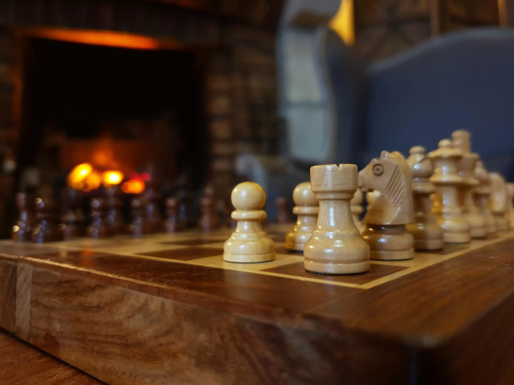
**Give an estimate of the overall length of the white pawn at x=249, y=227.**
around 4.0 cm

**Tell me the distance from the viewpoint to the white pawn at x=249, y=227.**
around 30.4 cm

